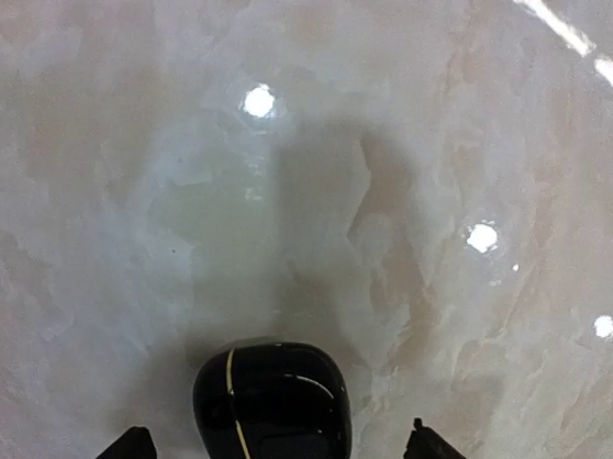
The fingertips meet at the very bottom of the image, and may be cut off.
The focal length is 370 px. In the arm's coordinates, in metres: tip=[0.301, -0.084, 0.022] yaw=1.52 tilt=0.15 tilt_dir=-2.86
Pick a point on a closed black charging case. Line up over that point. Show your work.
Closed black charging case: at (272, 415)
Spot straight below the gripper: (279, 444)
Offset right in the image ≈ -0.002 m
Offset up in the image ≈ 0.011 m
Image right, in the arm's axes = (cos(yaw), sin(yaw)) = (cos(1.52), sin(1.52)) = (0.051, 0.999)
Image up, in the arm's axes = (-sin(yaw), cos(yaw)) = (-0.999, 0.051)
Move = offset right × image right + offset up × image up = -0.002 × (0.051, 0.999) + 0.011 × (-0.999, 0.051) = (-0.011, -0.001) m
Goal = tip + move = (0.301, -0.084) + (-0.011, -0.001) = (0.290, -0.085) m
Distance to move = √((-0.011)² + (-0.001)²) = 0.011 m
Lined up to begin with (within 0.02 m)? 0.011 < 0.02, so yes
